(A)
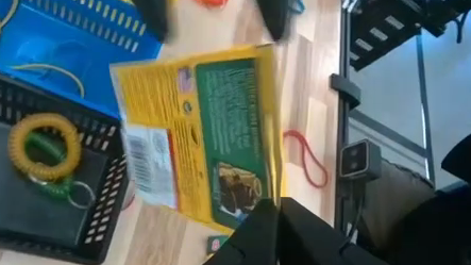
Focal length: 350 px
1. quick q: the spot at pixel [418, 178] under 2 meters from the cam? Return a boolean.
True
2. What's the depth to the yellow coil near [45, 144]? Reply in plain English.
The yellow coil near [45, 144] lies at roughly 0.29 meters from the camera.
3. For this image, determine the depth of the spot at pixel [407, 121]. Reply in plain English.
In camera coordinates, the spot at pixel [407, 121] has a depth of 2.14 meters.
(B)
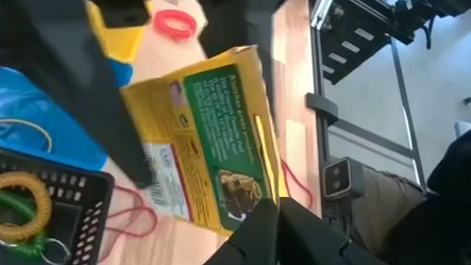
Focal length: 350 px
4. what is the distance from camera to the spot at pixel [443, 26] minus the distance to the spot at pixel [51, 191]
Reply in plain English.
The difference in camera distance, the spot at pixel [443, 26] minus the spot at pixel [51, 191], is 3.11 meters.
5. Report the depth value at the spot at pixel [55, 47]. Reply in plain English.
The spot at pixel [55, 47] lies at roughly 0.11 meters from the camera.
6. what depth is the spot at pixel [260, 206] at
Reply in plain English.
The depth of the spot at pixel [260, 206] is 0.10 meters.
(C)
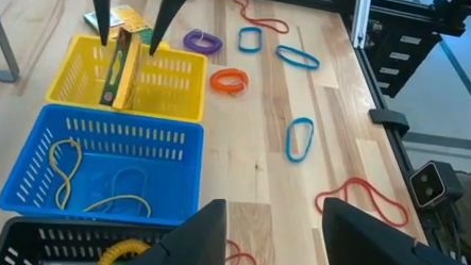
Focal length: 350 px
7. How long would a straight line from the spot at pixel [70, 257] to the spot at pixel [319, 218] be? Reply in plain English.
The straight-line distance between the spot at pixel [70, 257] and the spot at pixel [319, 218] is 0.25 meters.
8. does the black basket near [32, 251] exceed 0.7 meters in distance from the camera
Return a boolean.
False
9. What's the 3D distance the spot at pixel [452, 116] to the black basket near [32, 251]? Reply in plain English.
Between the spot at pixel [452, 116] and the black basket near [32, 251], the distance is 2.23 meters.
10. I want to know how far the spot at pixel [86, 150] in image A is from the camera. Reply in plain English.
Relative to the camera, the spot at pixel [86, 150] in image A sits at a depth of 0.31 meters.
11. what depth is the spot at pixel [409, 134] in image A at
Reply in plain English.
The spot at pixel [409, 134] in image A appears at a camera distance of 2.10 meters.
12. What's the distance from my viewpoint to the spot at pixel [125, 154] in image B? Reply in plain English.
From the lens, the spot at pixel [125, 154] in image B is about 0.12 meters away.
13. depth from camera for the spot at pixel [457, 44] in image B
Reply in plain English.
The distance between the lens and the spot at pixel [457, 44] in image B is 3.38 meters.
